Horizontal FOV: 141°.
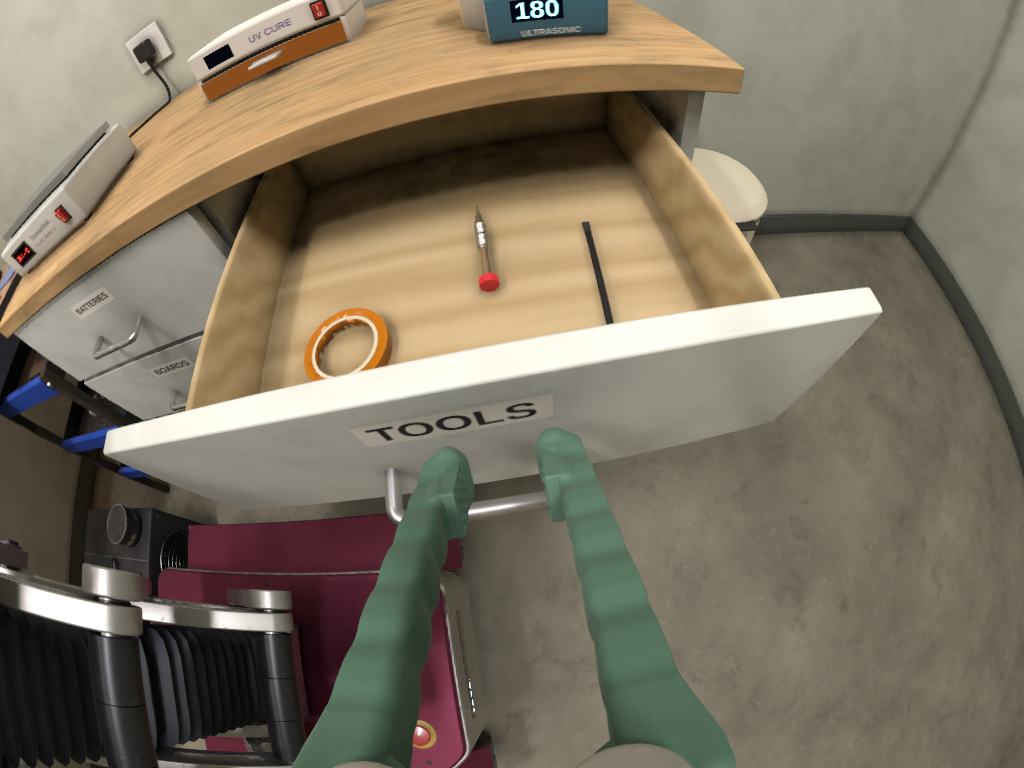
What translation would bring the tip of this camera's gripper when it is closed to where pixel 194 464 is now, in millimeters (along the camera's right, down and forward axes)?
(-180, 12, 18)

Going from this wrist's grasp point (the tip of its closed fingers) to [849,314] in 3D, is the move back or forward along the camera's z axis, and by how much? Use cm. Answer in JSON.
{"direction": "back", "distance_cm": 2.2}

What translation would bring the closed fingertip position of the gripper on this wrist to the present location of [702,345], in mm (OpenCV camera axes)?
(78, -50, -18)

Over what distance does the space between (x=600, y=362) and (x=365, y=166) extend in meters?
0.440

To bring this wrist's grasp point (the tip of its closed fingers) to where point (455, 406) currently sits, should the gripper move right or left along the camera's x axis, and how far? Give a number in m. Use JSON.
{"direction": "left", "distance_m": 0.020}

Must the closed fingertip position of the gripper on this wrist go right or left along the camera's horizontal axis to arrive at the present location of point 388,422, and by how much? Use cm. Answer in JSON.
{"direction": "left", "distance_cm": 5.0}

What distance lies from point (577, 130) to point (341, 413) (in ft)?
1.478

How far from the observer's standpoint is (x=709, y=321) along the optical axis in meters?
0.153

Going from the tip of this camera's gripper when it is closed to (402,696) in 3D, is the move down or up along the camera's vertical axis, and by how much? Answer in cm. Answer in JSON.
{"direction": "down", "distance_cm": 2.2}

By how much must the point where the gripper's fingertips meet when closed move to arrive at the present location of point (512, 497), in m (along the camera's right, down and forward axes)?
(0.003, 0.025, 0.045)

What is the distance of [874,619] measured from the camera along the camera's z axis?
0.581m

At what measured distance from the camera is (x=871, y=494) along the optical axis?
0.713 metres

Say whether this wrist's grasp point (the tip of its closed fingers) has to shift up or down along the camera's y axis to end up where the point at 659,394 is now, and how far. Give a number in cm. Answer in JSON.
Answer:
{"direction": "up", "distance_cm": 3.0}

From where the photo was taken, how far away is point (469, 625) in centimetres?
62.1

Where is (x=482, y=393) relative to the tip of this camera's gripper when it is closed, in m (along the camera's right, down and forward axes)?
(-0.008, -0.031, -0.010)

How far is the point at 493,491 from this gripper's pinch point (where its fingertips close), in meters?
0.703

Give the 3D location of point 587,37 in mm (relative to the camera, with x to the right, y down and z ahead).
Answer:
(62, -285, 255)

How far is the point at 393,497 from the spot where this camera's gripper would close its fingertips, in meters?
0.085

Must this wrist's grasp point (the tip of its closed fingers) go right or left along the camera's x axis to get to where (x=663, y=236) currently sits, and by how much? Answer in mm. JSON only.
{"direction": "right", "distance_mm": 140}

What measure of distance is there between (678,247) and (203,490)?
1.408ft
